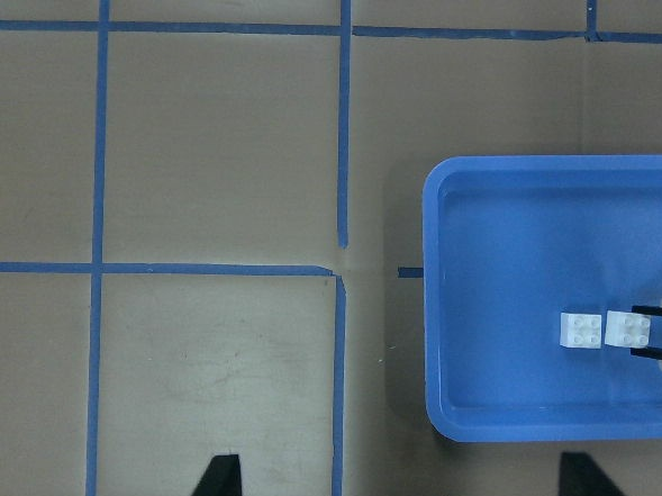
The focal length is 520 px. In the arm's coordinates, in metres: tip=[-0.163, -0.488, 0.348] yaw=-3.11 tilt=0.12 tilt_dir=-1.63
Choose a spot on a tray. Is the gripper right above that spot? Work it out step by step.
Tray: pixel (506, 372)
Going straight down, the gripper lands at: (371, 335)
Gap right in the picture ≈ 0.133 m
Gap up in the picture ≈ -0.037 m
Picture right, in the arm's axes = (cos(yaw), sin(yaw)) = (cos(-3.11), sin(-3.11)) = (-1.000, -0.032)
Picture up, in the arm's axes = (-sin(yaw), cos(yaw)) = (0.032, -1.000)
Move = gap right · picture right + gap up · picture up = 0.133 · (-1.000, -0.032) + (-0.037) · (0.032, -1.000) = (-0.134, 0.033) m
New position = tip + move = (-0.163, -0.488) + (-0.134, 0.033) = (-0.297, -0.455) m
Length of the move = √((-0.134)² + 0.033²) = 0.138 m
Lined up (within 0.02 m)? 0.138 ≥ 0.02, so no
